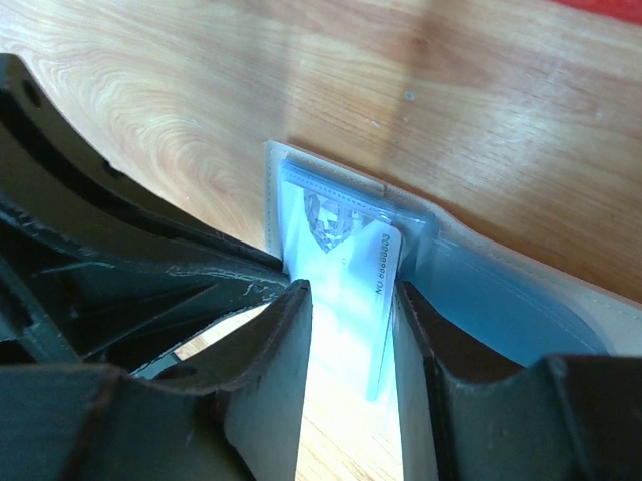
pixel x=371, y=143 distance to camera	14.8 cm
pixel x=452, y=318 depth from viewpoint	14.5 cm
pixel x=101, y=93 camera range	28.3 cm
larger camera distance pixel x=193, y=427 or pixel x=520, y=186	Pixel x=520, y=186
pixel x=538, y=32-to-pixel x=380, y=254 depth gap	5.0 cm
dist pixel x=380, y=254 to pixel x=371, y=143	3.9 cm
